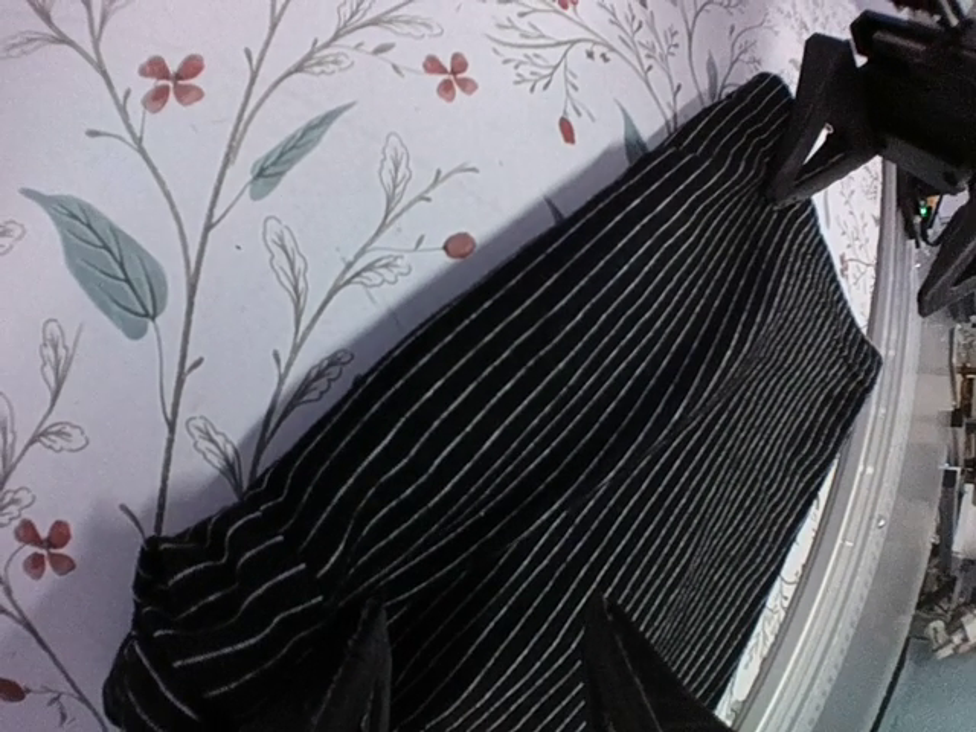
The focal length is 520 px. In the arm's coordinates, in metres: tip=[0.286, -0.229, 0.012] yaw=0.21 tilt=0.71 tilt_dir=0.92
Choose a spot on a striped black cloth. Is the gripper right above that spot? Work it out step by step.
Striped black cloth: pixel (618, 423)
Spot straight below the gripper: (485, 621)
Offset right in the image ≈ 0.043 m
Offset up in the image ≈ 0.036 m
Image right, in the arm's axes = (cos(yaw), sin(yaw)) = (cos(0.21), sin(0.21)) = (0.978, 0.208)
Image up, in the arm's axes = (-sin(yaw), cos(yaw)) = (-0.208, 0.978)
Move = offset right · image right + offset up · image up = 0.043 · (0.978, 0.208) + 0.036 · (-0.208, 0.978) = (0.035, 0.044) m
Goal = tip + move = (0.286, -0.229) + (0.035, 0.044) = (0.321, -0.185) m
Length of the move = √(0.035² + 0.044²) = 0.056 m
Lined up (within 0.02 m)? 0.056 ≥ 0.02, so no
